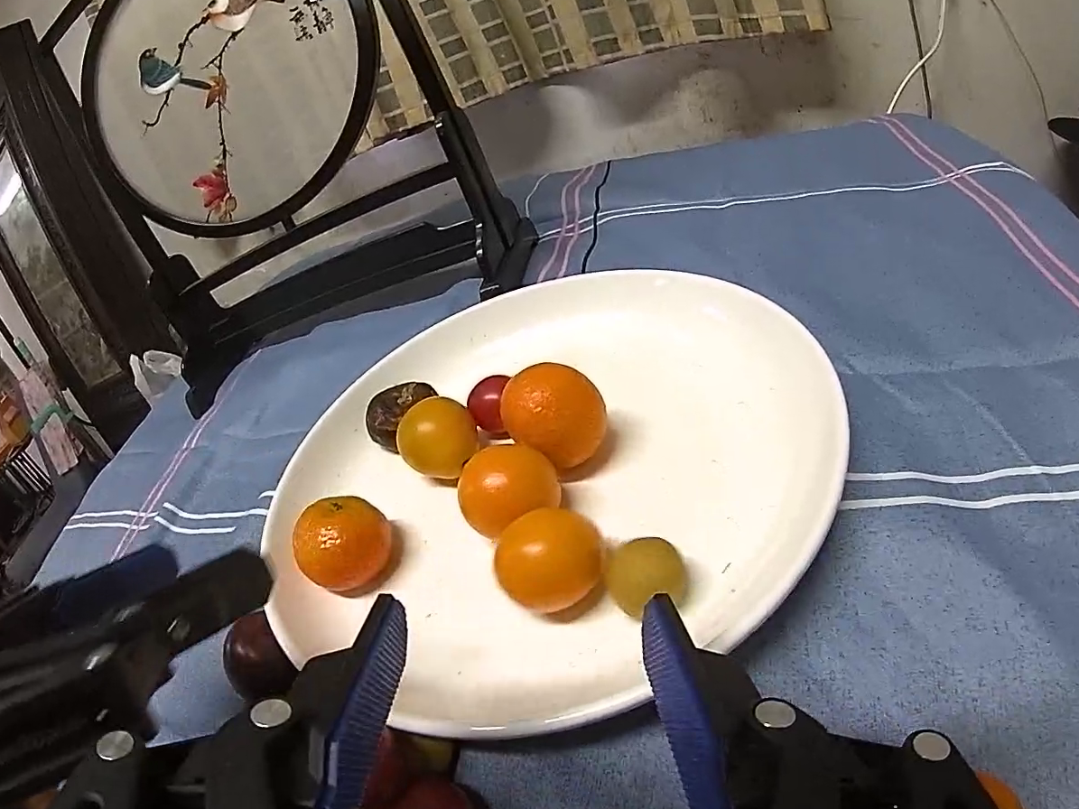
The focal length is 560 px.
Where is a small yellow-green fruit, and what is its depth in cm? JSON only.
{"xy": [646, 574], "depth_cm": 16.6}
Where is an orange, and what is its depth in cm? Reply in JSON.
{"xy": [548, 558], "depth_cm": 17.1}
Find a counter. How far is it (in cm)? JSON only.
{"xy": [975, 358], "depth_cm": 19.7}
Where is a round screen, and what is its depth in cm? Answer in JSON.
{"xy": [232, 73], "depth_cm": 31.6}
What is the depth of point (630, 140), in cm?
91.9
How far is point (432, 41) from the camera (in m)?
0.701
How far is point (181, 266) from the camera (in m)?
0.473
